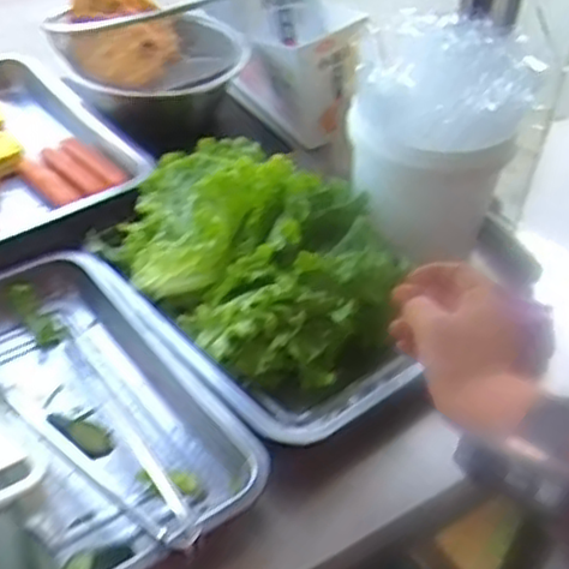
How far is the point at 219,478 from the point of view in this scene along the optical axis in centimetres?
66.2

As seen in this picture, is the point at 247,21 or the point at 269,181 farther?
the point at 247,21

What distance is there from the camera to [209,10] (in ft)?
3.561

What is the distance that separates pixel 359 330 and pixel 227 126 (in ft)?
1.322

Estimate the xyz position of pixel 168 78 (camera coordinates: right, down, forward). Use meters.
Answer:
(-0.134, -0.236, 0.949)

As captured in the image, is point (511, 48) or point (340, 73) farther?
point (340, 73)

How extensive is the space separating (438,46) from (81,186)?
39.0cm

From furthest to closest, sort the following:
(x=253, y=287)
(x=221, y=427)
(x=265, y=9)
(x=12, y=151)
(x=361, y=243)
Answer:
(x=265, y=9), (x=12, y=151), (x=361, y=243), (x=253, y=287), (x=221, y=427)

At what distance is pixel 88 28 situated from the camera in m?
0.917

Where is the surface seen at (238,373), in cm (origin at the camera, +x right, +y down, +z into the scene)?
(-4.1, 8.0, 72.2)

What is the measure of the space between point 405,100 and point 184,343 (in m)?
0.292

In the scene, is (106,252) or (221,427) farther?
(106,252)

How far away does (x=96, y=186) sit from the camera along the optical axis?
880 mm

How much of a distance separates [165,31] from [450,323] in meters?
0.583

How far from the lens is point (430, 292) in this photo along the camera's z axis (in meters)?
0.617

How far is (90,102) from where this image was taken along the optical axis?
3.166 ft

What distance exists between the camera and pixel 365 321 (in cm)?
76.7

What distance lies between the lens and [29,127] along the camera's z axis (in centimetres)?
97.1

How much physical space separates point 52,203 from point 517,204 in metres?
0.522

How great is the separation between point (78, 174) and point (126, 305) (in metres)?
0.206

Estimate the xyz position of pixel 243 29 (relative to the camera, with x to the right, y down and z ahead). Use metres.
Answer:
(-0.055, -0.333, 1.088)

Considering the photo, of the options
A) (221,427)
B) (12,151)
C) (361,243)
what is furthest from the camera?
(12,151)

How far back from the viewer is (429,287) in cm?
61.6
